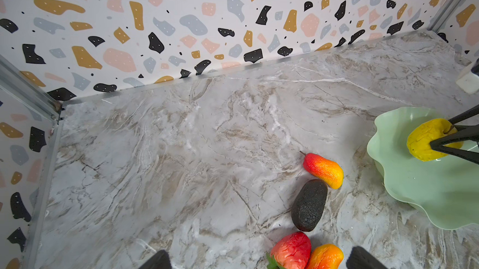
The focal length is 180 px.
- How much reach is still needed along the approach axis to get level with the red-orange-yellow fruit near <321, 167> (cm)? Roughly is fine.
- About 23 cm
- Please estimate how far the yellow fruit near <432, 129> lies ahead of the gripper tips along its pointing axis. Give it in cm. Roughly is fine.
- About 24 cm
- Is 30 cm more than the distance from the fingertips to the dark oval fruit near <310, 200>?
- Yes
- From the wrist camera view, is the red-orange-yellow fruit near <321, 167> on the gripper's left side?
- No
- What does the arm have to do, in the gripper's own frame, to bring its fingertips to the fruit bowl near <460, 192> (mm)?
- Right: 375 mm, then down: 121 mm, then forward: 207 mm
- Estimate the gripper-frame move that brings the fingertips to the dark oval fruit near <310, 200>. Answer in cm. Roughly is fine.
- Right: 9 cm, then down: 11 cm, then forward: 17 cm
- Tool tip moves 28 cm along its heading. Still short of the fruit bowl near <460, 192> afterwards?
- No
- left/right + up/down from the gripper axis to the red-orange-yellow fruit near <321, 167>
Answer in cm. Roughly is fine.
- Right: 12 cm, then down: 8 cm
